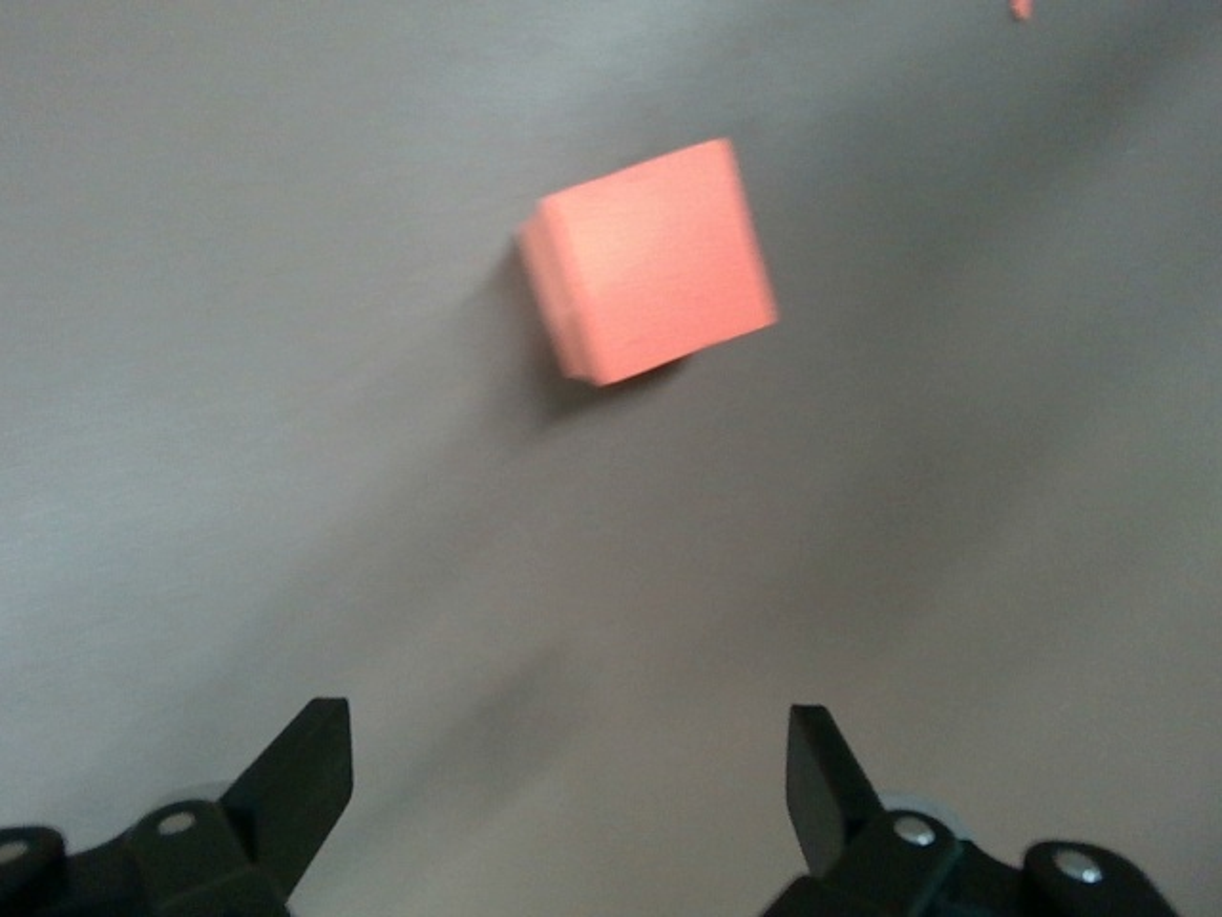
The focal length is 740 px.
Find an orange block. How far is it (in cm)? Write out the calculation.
Pixel: (646, 272)
Edge pixels: (617, 173), (680, 355)
Apparent size = sqrt((680 - 617)**2 + (355 - 173)**2) = 193 px
Actual size ~ 5.7 cm
Distance from the camera = focal length * actual size / apparent size = 740 * 5.7 / 193 = 21.9 cm
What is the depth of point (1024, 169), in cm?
31.6
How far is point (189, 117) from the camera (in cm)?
24.2
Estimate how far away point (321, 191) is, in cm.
25.5
